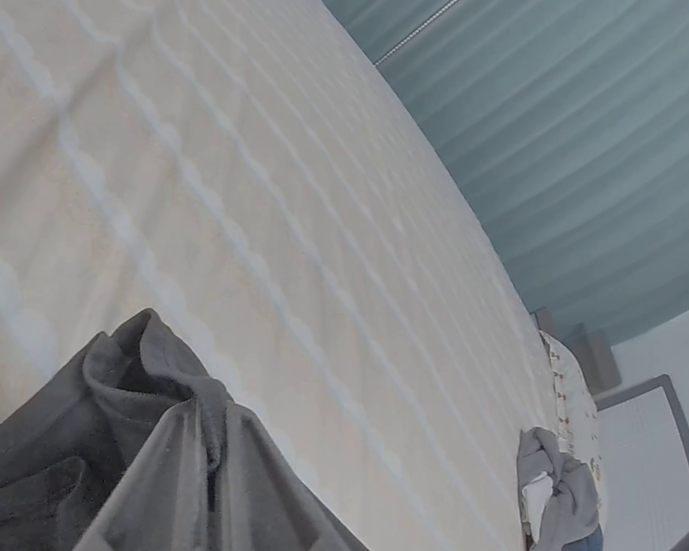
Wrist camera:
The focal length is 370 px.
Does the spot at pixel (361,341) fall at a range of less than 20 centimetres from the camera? nope
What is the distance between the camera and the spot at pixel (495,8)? 121.1 centimetres
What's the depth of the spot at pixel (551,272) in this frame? 169.5 centimetres
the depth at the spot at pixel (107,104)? 19.4 centimetres
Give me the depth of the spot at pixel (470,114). 141.7 centimetres
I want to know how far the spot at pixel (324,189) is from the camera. 40.2 centimetres
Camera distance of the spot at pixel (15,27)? 14.5 centimetres
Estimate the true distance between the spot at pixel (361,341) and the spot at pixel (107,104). 28.1 centimetres
